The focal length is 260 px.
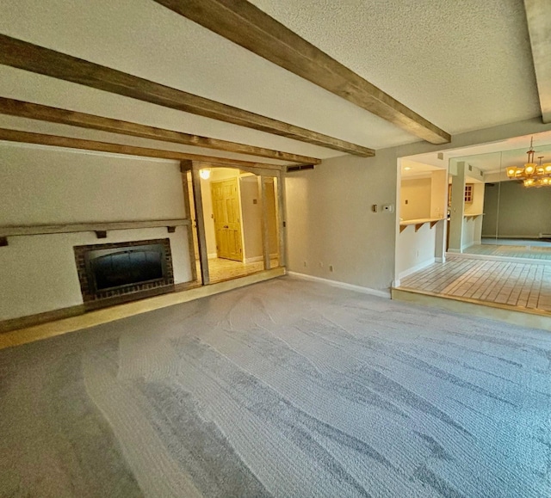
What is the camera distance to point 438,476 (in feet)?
4.85

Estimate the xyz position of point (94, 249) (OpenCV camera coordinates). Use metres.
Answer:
(-2.84, 0.00, 4.07)

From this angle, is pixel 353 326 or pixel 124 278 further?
pixel 124 278

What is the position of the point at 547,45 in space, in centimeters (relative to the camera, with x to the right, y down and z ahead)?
(157, -118, 150)

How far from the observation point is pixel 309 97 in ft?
7.46

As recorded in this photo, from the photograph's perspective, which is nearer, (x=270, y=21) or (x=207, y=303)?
(x=270, y=21)

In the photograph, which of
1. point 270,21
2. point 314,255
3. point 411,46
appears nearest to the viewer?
point 270,21

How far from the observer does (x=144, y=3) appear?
1.21 m

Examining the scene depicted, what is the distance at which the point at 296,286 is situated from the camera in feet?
17.6

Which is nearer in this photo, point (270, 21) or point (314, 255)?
point (270, 21)

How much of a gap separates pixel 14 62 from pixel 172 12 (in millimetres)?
1097

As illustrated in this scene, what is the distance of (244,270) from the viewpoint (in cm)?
628

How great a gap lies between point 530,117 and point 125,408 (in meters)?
5.07

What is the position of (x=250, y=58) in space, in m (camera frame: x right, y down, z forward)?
(-0.16, -1.21, 1.65)

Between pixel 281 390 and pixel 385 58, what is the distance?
2634mm

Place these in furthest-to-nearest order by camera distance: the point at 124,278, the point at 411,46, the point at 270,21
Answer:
the point at 124,278 > the point at 411,46 > the point at 270,21

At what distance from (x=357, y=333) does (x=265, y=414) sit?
1.66 m

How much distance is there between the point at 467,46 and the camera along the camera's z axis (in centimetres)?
161

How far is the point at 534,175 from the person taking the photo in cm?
546

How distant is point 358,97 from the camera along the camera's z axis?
209 cm

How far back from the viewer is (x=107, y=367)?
268 centimetres

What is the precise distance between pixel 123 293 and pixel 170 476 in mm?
3509

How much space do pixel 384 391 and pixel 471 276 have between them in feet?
12.9
